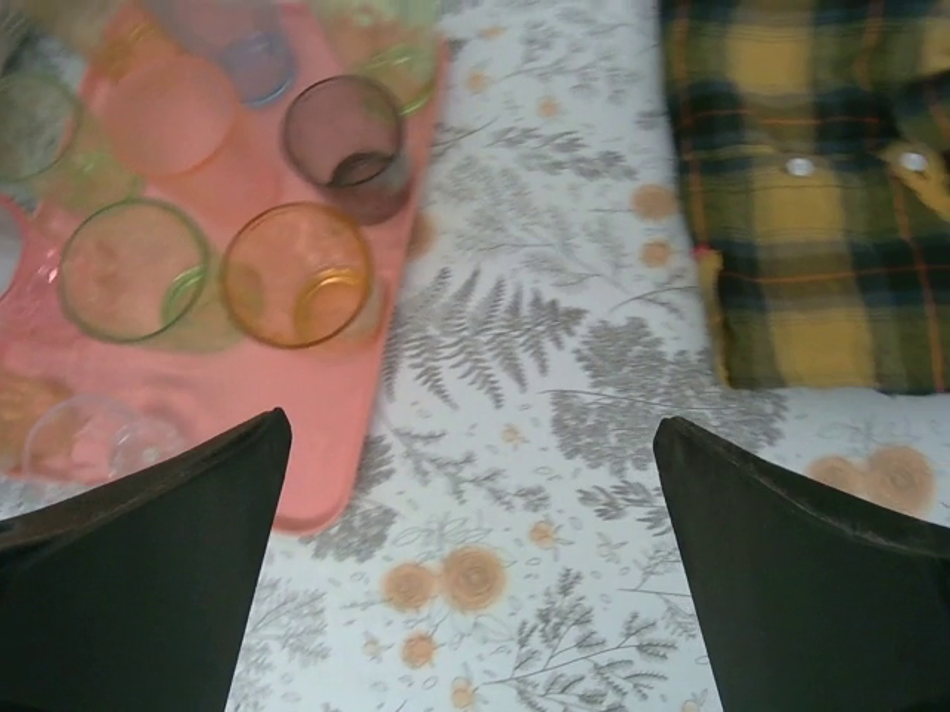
Give the lateral move that would center the gripper on the salmon-pink tray at pixel (202,392). Answer: 186 millimeters to the left, approximately.
Can you tell me the distance from the gripper's fingers to the plaid cloth at pixel (809,104)? Answer: The gap is 393 millimeters.
What distance along the pointing axis separates the jaws from the salmon-pink tray at pixel (202,392)? Answer: 153 millimeters in the pointing direction.
